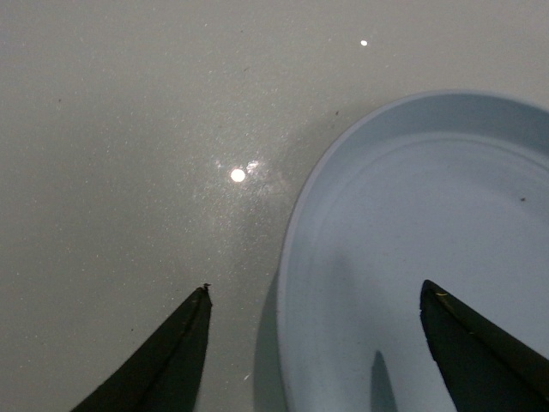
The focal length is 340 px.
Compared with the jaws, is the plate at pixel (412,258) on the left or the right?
right
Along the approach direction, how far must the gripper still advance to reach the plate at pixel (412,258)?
3.5cm
